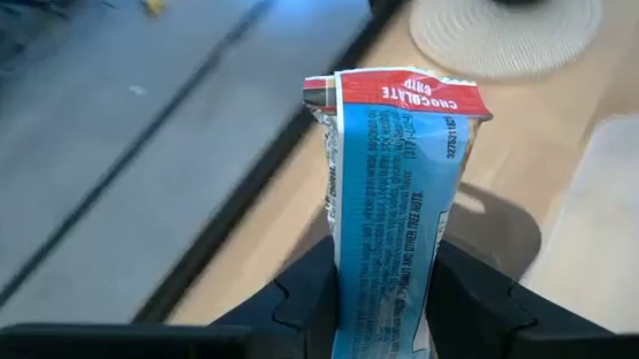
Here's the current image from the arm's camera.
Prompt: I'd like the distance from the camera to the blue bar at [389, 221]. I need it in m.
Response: 0.08

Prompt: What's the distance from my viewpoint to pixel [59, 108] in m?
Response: 2.11

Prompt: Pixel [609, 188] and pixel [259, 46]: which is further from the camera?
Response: pixel [259, 46]

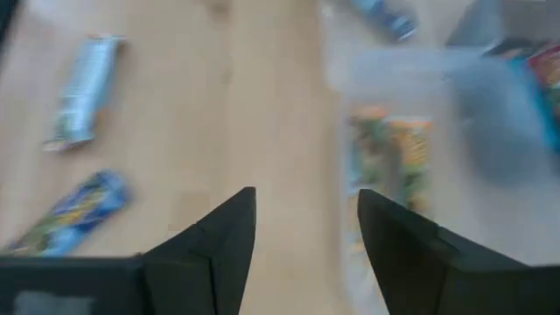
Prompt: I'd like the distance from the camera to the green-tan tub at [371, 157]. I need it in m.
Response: 0.25

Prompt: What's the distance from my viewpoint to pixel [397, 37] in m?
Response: 0.31

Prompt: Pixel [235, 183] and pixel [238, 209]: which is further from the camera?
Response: pixel [235, 183]

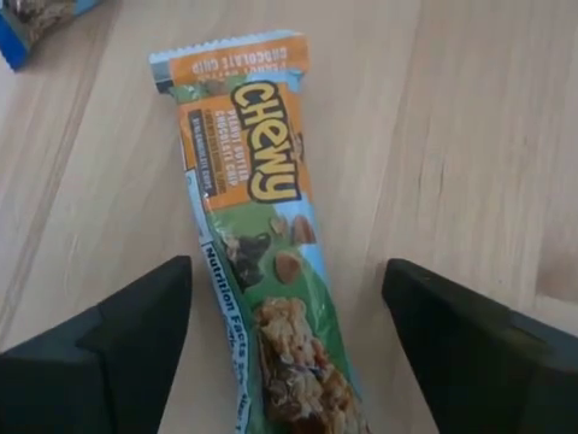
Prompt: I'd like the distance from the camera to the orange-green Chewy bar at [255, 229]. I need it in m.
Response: 0.09

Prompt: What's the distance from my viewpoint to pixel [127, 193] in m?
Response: 0.11

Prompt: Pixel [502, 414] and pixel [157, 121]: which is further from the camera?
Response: pixel [157, 121]

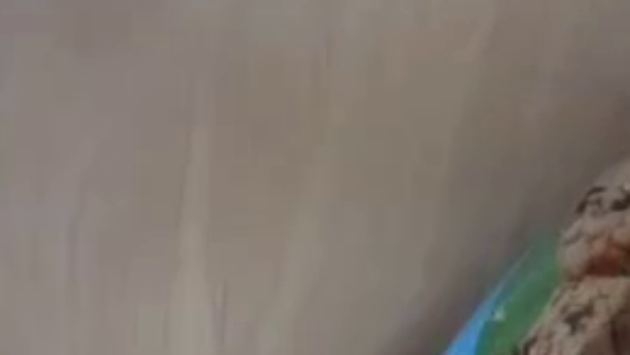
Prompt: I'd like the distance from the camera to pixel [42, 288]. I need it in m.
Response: 0.16

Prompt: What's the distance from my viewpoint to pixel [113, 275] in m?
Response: 0.16

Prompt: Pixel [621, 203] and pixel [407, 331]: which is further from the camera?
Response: pixel [407, 331]

